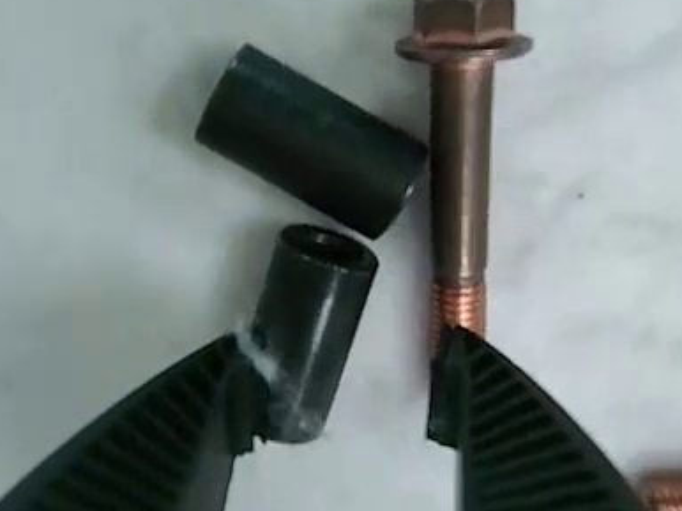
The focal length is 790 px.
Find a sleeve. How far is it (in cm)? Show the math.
Location: (311, 326)
Edge pixels: (253, 320), (348, 352)
Span in pixels = sqrt((348 - 253)**2 + (352 - 320)**2) = 100 px
True span ~ 1.8 cm
Distance = focal length * true span / span in pixels = 790 * 1.8 / 100 = 14.2 cm
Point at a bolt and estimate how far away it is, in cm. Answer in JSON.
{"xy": [462, 175], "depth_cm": 13.4}
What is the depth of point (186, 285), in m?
0.154
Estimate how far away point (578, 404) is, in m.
0.156
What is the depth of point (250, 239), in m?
0.150
